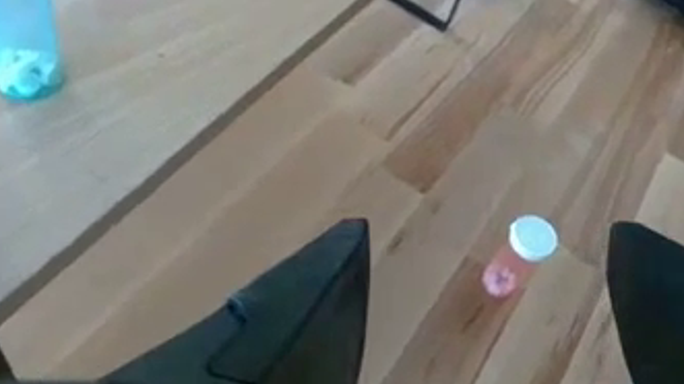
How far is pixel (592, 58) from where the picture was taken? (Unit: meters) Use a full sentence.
In this image, the depth of pixel (592, 58) is roughly 0.554 m.
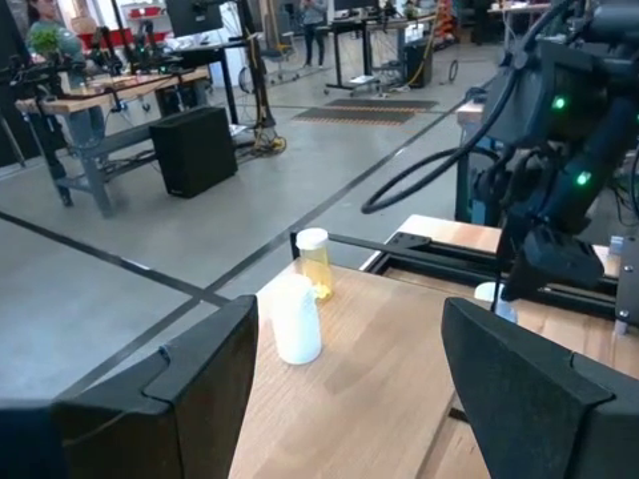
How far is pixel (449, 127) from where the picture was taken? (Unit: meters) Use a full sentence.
In this image, the depth of pixel (449, 127) is roughly 4.074 m.
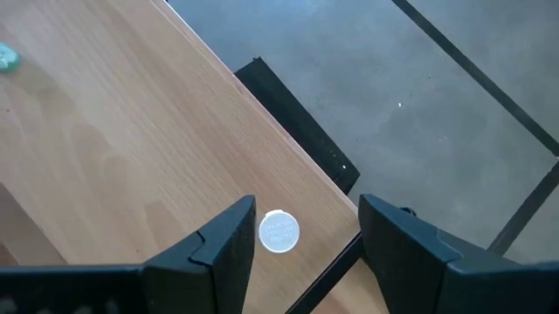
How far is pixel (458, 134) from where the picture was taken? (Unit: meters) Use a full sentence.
In this image, the depth of pixel (458, 134) is roughly 1.422 m.
